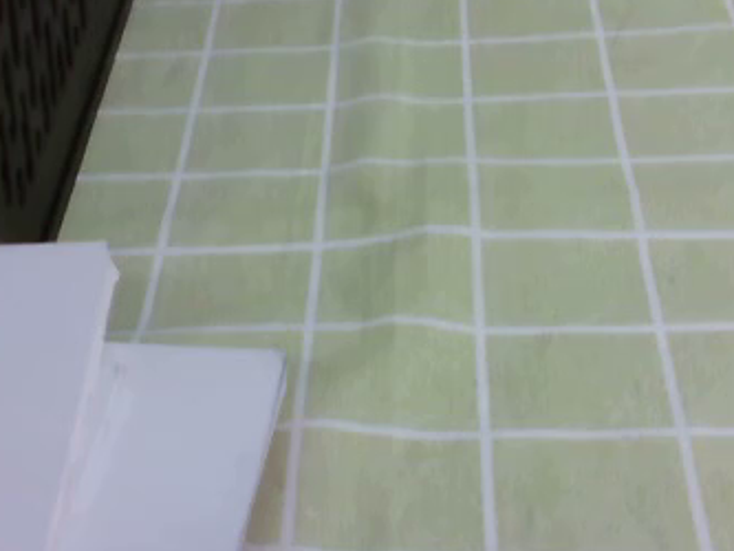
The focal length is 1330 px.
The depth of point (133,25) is 49 centimeters.
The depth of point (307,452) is 33 centimeters.
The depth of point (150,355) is 34 centimeters.
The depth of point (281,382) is 34 centimeters.
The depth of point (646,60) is 45 centimeters.
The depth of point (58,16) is 41 centimeters.
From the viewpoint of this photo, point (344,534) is 31 centimeters away.
